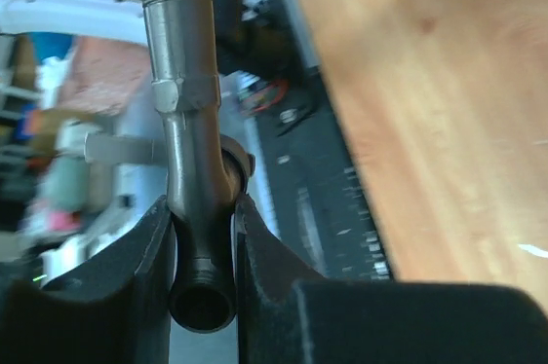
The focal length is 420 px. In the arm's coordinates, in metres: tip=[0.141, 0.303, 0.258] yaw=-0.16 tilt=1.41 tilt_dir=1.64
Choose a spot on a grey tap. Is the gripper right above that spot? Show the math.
Grey tap: at (194, 141)
Where the gripper would land: (514, 265)
Gap right in the image ≈ 0.032 m, ignoring height (the point only appears left of the landing spot because of the viewpoint)
Gap up in the image ≈ 0.005 m
Image right, in the arm's axes = (cos(yaw), sin(yaw)) = (cos(-0.16), sin(-0.16)) = (0.987, -0.159)
Image up, in the arm's axes = (-sin(yaw), cos(yaw)) = (0.159, 0.987)
Move = gap right × image right + gap up × image up = 0.032 × (0.987, -0.159) + 0.005 × (0.159, 0.987) = (0.032, 0.000) m
New position = tip + move = (0.141, 0.303) + (0.032, 0.000) = (0.173, 0.303) m
Length of the move = √(0.032² + 0.000²) = 0.032 m
Lined up (within 0.02 m)? 0.032 ≥ 0.02, so no
